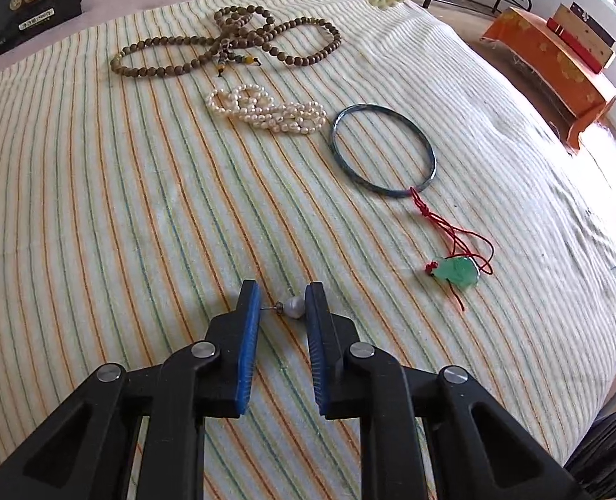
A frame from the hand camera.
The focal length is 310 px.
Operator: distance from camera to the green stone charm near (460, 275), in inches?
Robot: about 5.7 inches
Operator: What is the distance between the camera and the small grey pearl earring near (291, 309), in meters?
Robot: about 0.122 meters
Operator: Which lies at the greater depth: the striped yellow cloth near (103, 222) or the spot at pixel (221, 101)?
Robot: the spot at pixel (221, 101)
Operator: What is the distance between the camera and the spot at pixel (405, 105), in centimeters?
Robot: about 19.8 centimeters
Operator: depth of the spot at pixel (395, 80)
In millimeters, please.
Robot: about 209 millimeters
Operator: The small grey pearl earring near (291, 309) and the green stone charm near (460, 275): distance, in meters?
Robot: about 0.088 meters
